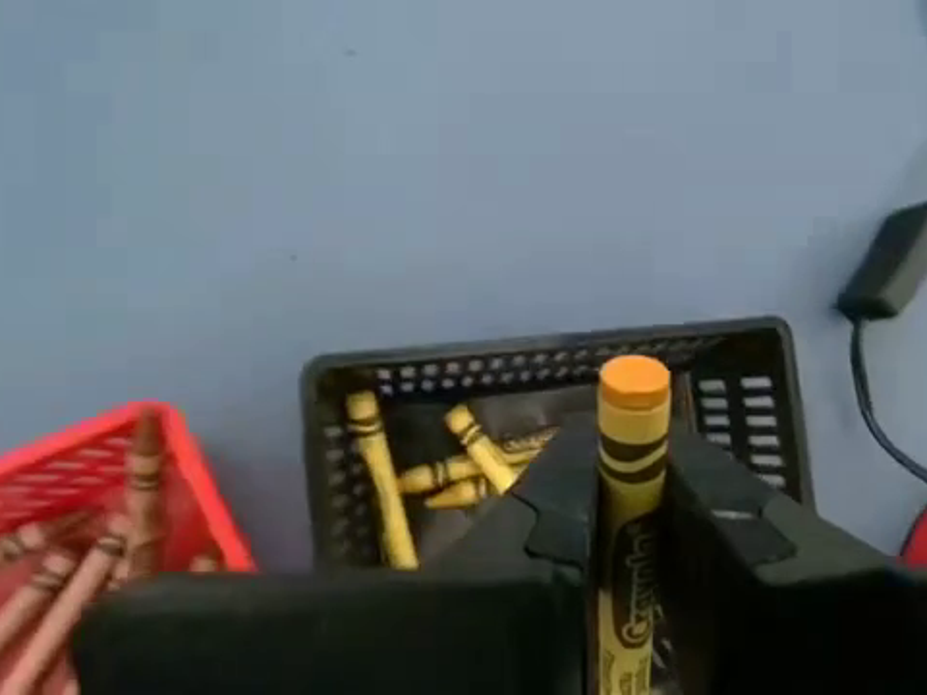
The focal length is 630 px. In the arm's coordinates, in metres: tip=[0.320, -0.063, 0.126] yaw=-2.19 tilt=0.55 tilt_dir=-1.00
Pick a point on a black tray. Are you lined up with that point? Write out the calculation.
Black tray: pixel (729, 358)
Spot straight below the gripper: (508, 447)
Offset right in the image ≈ 0.076 m
Offset up in the image ≈ 0.032 m
Image right, in the arm's axes = (cos(yaw), sin(yaw)) = (cos(-2.19), sin(-2.19)) = (-0.580, -0.814)
Image up, in the arm's axes = (-sin(yaw), cos(yaw)) = (0.814, -0.580)
Move = offset right × image right + offset up × image up = 0.076 × (-0.580, -0.814) + 0.032 × (0.814, -0.580) = (-0.018, -0.080) m
Target = tip + move = (0.320, -0.063) + (-0.018, -0.080) = (0.302, -0.143) m
Distance to move = √((-0.018)² + (-0.080)²) = 0.082 m
Lined up (within 0.02 m)? 0.082 ≥ 0.02, so no
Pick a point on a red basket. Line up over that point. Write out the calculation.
Red basket: pixel (55, 475)
Spot straight below the gripper: (508, 447)
Offset right in the image ≈ -0.126 m
Offset up in the image ≈ -0.008 m
Image right, in the arm's axes = (cos(yaw), sin(yaw)) = (cos(-2.19), sin(-2.19)) = (-0.580, -0.814)
Image up, in the arm's axes = (-sin(yaw), cos(yaw)) = (0.814, -0.580)
Move = offset right × image right + offset up × image up = -0.126 × (-0.580, -0.814) + (-0.008) × (0.814, -0.580) = (0.067, 0.107) m
Target = tip + move = (0.320, -0.063) + (0.067, 0.107) = (0.387, 0.044) m
Distance to move = √(0.067² + 0.107²) = 0.126 m
Lined up to begin with (within 0.02 m)? 0.126 ≥ 0.02, so no
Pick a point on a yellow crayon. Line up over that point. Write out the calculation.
Yellow crayon: pixel (360, 404)
Spot straight below the gripper: (508, 447)
Offset right in the image ≈ -0.051 m
Offset up in the image ≈ 0.013 m
Image right, in the arm's axes = (cos(yaw), sin(yaw)) = (cos(-2.19), sin(-2.19)) = (-0.580, -0.814)
Image up, in the arm's axes = (-sin(yaw), cos(yaw)) = (0.814, -0.580)
Move = offset right × image right + offset up × image up = -0.051 × (-0.580, -0.814) + 0.013 × (0.814, -0.580) = (0.040, 0.034) m
Target = tip + move = (0.320, -0.063) + (0.040, 0.034) = (0.360, -0.029) m
Distance to move = √(0.040² + 0.034²) = 0.052 m
Lined up to begin with (within 0.02 m)? 0.052 ≥ 0.02, so no
